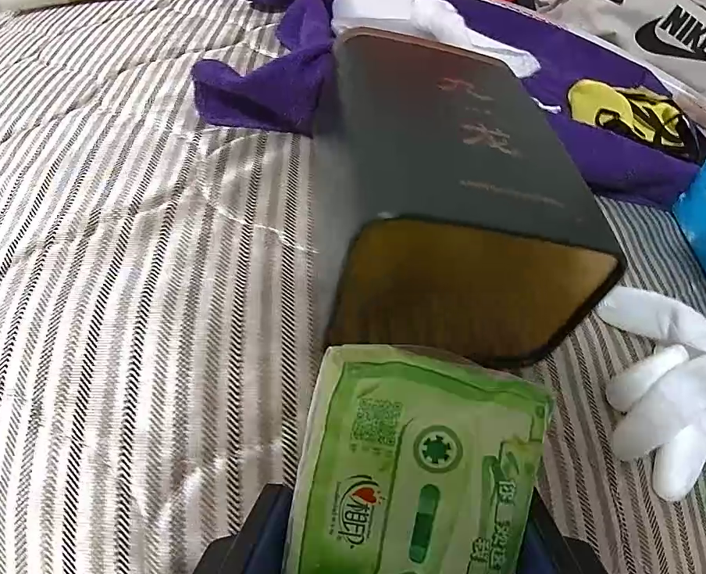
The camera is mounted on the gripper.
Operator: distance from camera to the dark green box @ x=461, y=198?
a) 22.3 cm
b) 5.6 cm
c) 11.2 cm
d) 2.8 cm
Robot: c)
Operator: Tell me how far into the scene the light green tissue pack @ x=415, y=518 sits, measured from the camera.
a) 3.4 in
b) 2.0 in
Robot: a)
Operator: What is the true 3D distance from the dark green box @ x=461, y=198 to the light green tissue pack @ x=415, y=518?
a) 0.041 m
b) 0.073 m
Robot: b)
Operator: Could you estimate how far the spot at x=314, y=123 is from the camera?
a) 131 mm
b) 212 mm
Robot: b)
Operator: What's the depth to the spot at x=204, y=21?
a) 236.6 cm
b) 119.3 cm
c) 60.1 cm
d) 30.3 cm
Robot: d)
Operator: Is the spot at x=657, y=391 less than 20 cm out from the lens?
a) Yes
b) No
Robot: a)
